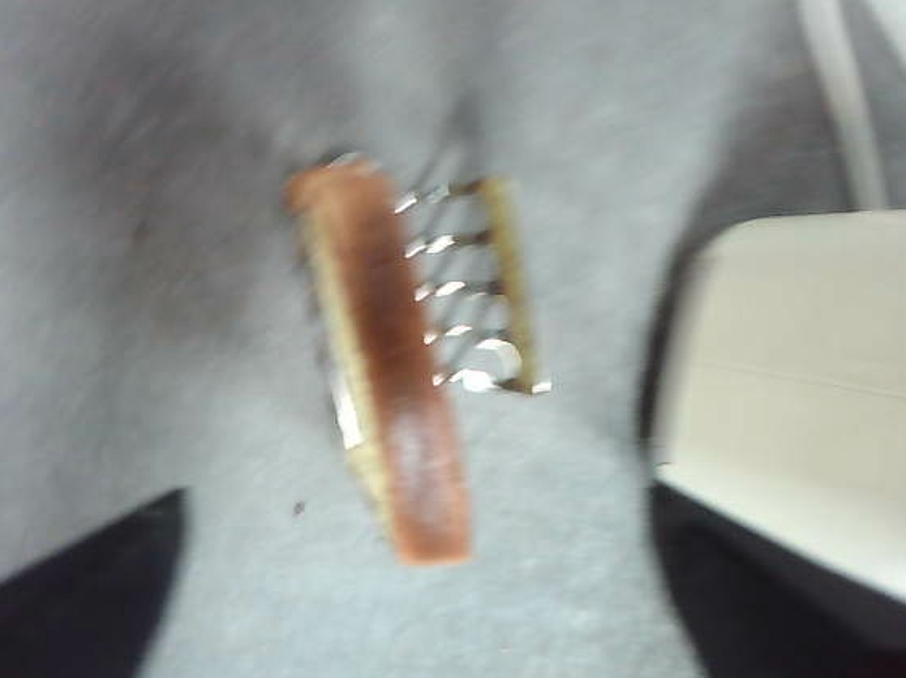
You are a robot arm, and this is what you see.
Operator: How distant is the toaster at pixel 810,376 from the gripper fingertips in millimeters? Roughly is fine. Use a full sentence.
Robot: Distance from the claw tips to the toaster at pixel 810,376 is estimated at 209 mm.
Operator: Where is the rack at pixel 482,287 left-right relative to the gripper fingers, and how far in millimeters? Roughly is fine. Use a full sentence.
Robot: To line the gripper up with the rack at pixel 482,287, it needs to move 28 mm right.
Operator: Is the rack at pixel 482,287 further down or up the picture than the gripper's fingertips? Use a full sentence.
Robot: In the picture, the rack at pixel 482,287 appears further up.
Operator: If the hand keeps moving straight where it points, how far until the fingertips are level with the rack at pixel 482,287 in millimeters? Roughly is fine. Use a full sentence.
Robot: Looking down the gripper's axis, the fingertips are behind the rack at pixel 482,287 by 203 mm.
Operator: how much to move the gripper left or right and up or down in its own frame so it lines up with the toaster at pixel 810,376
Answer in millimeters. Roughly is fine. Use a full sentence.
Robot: The sideways and vertical offset from the gripper's axis to the toaster at pixel 810,376 is 148 mm right and 32 mm down.
